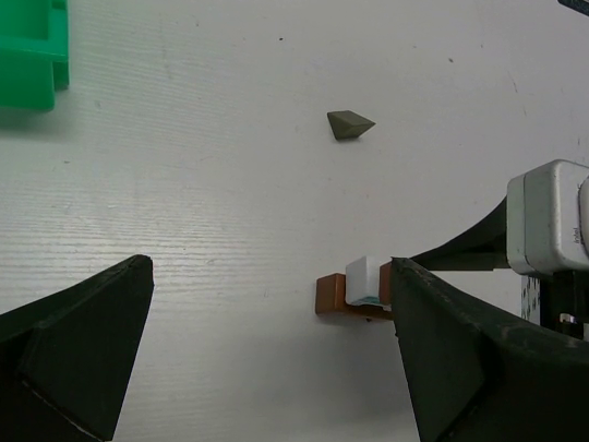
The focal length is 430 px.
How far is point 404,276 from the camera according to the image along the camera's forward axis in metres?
0.13

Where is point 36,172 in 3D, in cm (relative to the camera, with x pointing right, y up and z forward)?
(-17.5, 3.3, 28.4)

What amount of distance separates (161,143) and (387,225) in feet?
0.70

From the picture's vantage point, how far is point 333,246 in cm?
37.2

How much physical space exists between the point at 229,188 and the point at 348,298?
5.00 inches

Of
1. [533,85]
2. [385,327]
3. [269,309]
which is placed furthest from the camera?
[533,85]

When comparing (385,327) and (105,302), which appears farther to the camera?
(385,327)

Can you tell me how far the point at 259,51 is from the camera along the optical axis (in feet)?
1.29

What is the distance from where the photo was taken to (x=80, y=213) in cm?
28.9

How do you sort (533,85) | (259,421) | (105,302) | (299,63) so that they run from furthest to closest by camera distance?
1. (533,85)
2. (299,63)
3. (259,421)
4. (105,302)

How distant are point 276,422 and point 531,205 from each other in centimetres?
23.4

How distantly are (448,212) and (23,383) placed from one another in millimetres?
426

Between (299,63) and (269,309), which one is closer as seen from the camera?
(269,309)

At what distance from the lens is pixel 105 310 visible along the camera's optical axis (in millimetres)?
110

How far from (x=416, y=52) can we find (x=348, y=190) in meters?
0.21

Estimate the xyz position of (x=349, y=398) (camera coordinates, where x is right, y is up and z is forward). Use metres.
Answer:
(0.044, -0.141, 0.340)

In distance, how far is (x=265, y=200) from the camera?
35.5 centimetres

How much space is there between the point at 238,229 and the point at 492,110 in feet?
1.22

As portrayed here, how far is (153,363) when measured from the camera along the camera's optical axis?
28.4 centimetres

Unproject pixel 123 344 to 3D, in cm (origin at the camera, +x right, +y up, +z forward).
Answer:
(-5.0, -3.6, 12.3)

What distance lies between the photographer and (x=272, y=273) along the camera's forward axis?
0.34 m

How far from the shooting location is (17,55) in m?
0.23

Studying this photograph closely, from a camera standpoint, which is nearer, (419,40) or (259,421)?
(259,421)
